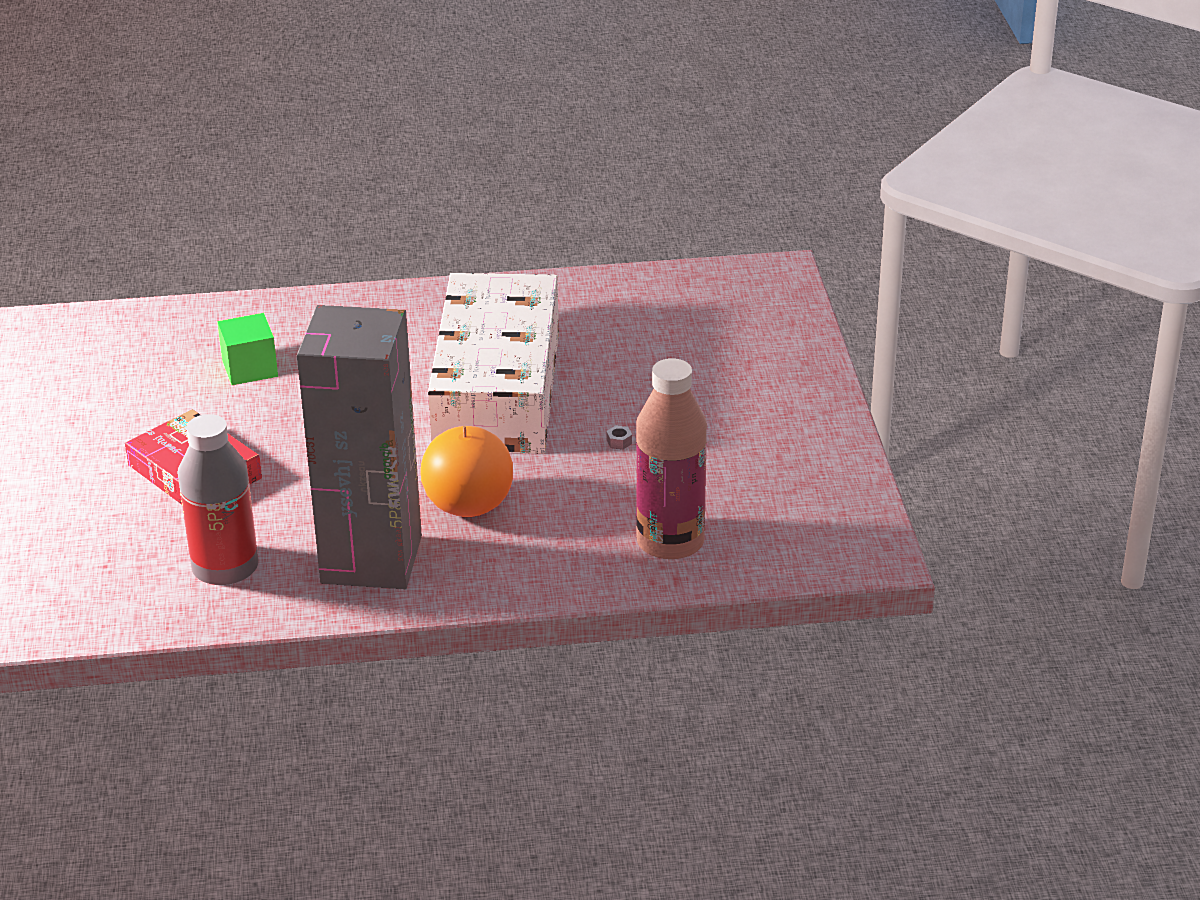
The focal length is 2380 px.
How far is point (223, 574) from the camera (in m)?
1.859
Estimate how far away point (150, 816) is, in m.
2.736
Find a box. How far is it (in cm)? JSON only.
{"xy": [497, 358], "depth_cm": 200.4}
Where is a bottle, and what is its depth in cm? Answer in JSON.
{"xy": [216, 505], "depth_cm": 181.9}
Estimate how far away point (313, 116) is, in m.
4.094
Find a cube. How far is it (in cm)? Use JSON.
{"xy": [247, 349], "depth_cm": 207.1}
